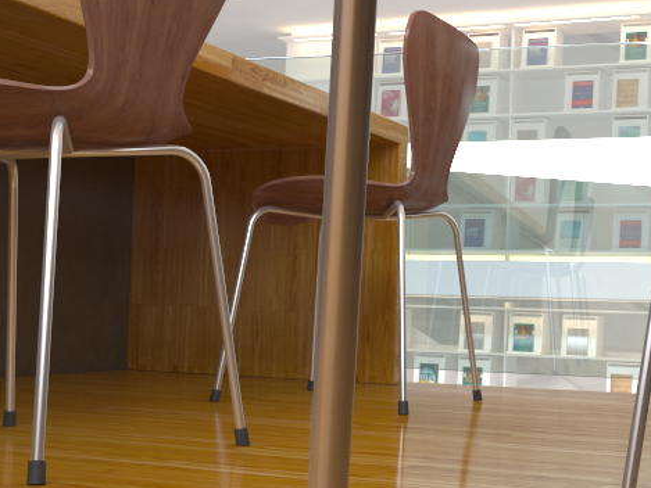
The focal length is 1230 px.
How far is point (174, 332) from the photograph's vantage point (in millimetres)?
3073

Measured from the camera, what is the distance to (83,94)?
130cm

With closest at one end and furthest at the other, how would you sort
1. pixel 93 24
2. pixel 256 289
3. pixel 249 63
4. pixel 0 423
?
1. pixel 93 24
2. pixel 0 423
3. pixel 249 63
4. pixel 256 289

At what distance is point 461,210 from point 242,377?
25.9 inches

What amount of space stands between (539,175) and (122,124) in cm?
165

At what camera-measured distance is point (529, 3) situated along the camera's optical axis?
861 cm

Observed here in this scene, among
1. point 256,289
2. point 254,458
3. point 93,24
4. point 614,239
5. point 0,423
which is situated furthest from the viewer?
point 256,289

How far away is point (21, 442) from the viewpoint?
4.89ft

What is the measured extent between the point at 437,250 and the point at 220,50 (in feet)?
3.38

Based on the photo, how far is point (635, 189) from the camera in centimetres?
279

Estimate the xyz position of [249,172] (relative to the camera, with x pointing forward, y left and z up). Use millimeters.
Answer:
(3010, 186, 174)

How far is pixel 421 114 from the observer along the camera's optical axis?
7.11ft

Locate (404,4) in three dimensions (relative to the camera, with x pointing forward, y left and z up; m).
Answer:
(8.76, -0.56, 1.70)

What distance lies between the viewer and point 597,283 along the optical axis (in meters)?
2.81

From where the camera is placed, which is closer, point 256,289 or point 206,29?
point 206,29

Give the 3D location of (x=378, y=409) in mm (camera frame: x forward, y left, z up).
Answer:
(2129, -91, -287)

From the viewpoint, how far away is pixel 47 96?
1.27 m

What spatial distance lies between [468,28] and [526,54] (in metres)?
6.30

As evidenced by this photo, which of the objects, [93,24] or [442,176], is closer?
[93,24]

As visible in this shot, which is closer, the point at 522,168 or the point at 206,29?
the point at 206,29

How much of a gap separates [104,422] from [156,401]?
0.40 metres

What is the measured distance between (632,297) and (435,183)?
74 centimetres

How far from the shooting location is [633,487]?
3.41 feet
